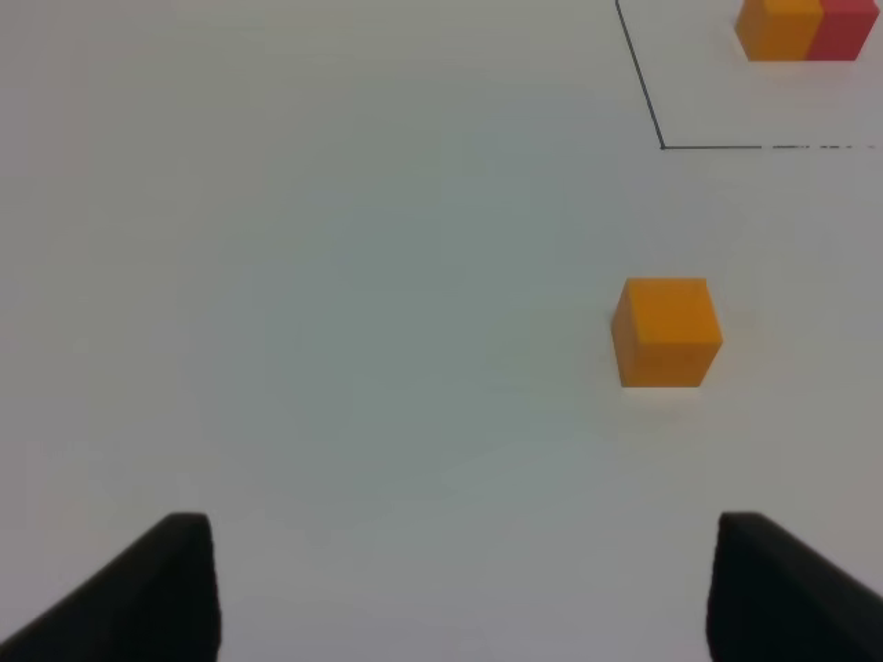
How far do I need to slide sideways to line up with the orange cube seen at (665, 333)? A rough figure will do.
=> Right by 4 inches
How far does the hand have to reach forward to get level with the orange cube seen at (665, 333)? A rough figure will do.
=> 10 inches
